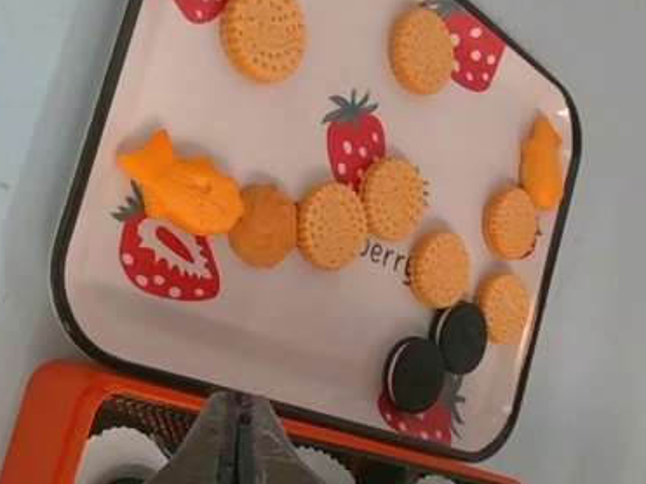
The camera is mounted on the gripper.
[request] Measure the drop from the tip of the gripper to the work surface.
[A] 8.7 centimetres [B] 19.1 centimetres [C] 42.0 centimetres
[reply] B
